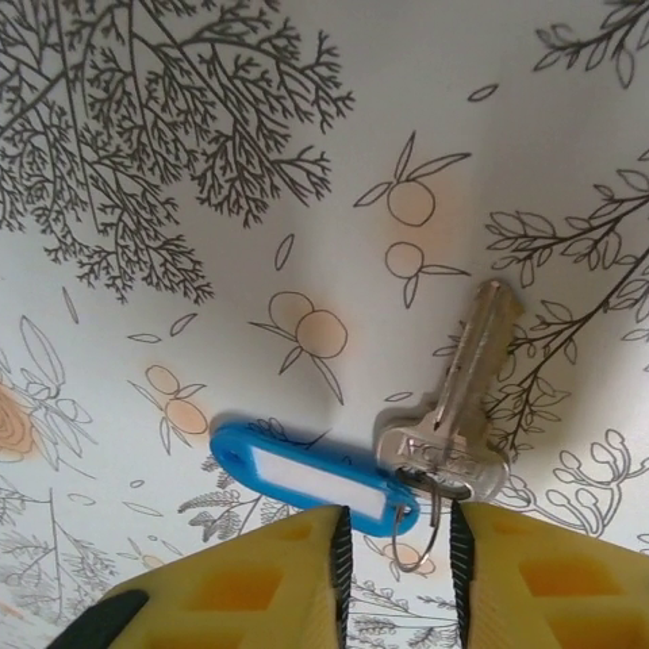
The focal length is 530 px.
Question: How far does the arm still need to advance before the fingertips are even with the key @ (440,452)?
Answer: About 1.1 cm

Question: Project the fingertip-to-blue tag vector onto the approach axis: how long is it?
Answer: About 2.4 cm

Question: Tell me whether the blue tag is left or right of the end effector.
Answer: Left

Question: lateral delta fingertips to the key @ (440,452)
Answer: Right 0.8 cm

